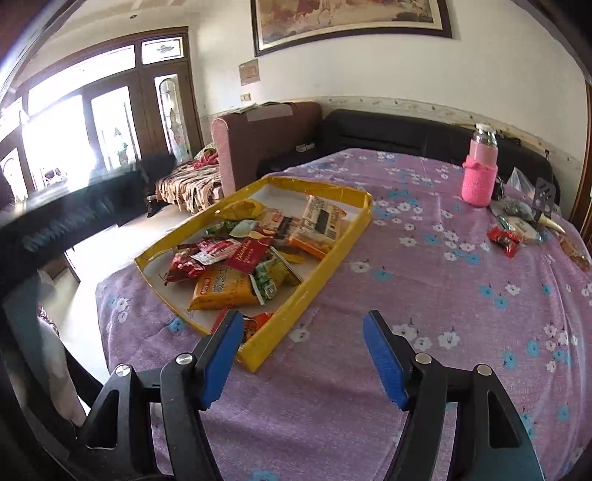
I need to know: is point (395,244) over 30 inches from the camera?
no
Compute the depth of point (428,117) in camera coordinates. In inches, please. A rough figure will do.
It's 49 inches away.
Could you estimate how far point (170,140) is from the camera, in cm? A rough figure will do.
Depth: 248 centimeters.
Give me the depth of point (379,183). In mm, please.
The camera is 489 millimeters from point (379,183).
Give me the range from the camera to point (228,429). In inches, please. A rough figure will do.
The depth is 5 inches.
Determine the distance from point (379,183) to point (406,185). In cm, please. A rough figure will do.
Straight line: 7 centimeters.
